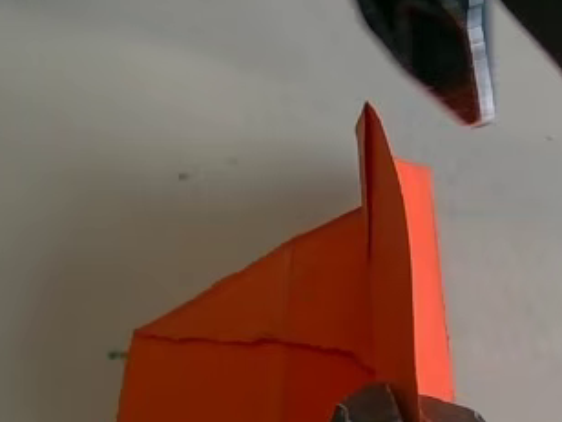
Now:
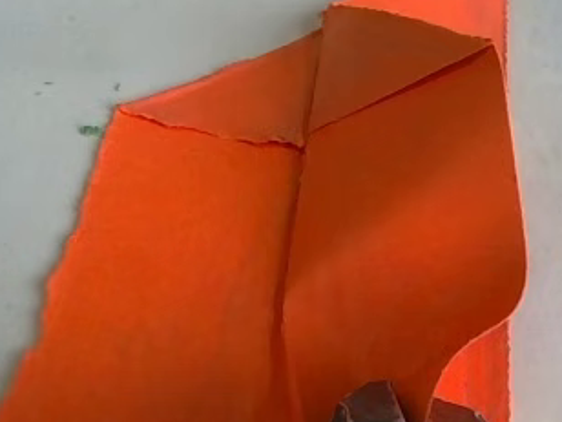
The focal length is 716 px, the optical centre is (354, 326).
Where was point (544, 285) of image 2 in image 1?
out of view
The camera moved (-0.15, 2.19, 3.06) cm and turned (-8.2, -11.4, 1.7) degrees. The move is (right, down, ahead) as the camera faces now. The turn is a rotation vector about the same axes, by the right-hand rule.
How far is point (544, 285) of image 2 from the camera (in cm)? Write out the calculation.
In image 1: out of view, so can't triangulate
Estimated depth ≈ 12.9 cm
